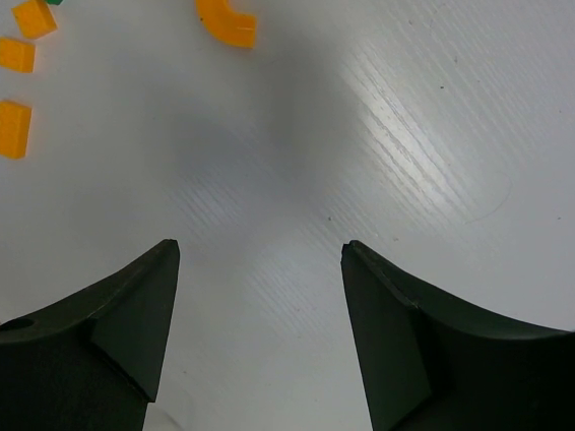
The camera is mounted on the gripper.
[request] Would it be false to say the orange square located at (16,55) is to the right of the curved orange plastic brick located at (235,28) from the camera's view?
[reply] Yes.
[request] To swap the curved orange plastic brick located at (235,28) and the orange square, which way should someone at the camera slide the curved orange plastic brick located at (235,28), left or right?
[reply] Left.
